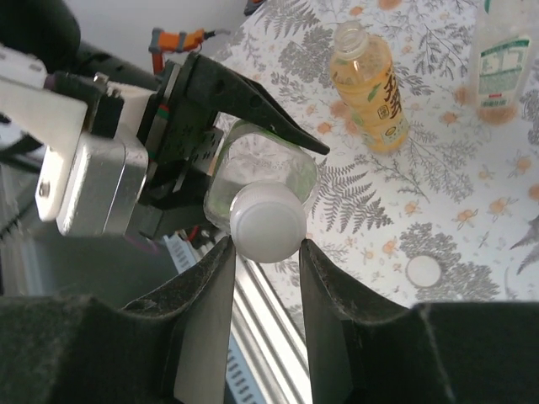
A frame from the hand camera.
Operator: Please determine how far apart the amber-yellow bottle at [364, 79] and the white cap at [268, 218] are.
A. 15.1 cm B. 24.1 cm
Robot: B. 24.1 cm
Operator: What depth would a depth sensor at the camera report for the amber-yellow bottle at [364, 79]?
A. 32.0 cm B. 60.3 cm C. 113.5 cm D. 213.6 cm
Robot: A. 32.0 cm
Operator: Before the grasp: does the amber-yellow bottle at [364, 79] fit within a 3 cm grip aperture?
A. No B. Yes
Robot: A. No
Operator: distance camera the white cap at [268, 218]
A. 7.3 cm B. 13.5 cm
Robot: B. 13.5 cm
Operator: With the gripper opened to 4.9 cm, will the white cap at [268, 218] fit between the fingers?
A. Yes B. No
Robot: A. Yes
